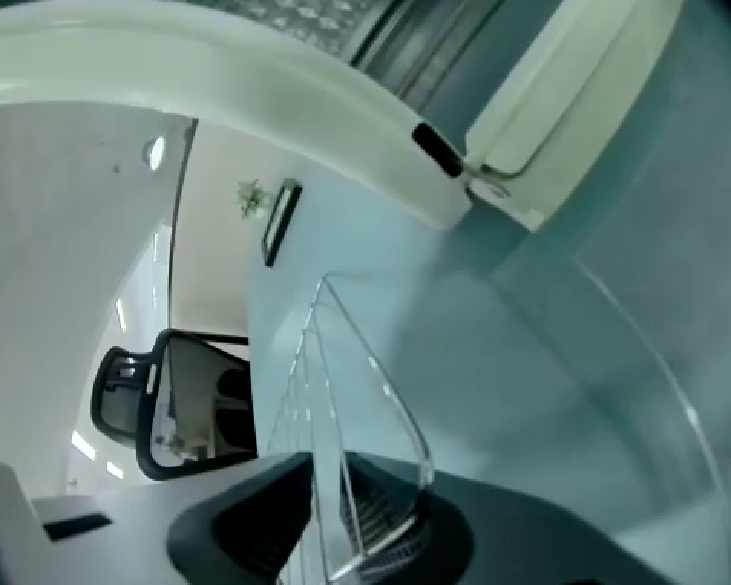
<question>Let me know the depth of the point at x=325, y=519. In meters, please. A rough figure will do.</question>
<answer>0.14 meters</answer>
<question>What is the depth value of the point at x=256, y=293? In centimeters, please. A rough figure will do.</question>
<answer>48 centimeters</answer>
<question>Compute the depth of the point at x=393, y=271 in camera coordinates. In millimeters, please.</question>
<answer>165 millimeters</answer>
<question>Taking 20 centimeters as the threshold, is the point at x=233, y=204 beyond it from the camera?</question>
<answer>yes</answer>
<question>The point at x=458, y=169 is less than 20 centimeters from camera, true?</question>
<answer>yes</answer>
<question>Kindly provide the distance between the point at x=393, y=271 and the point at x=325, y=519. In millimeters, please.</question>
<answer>223 millimeters</answer>
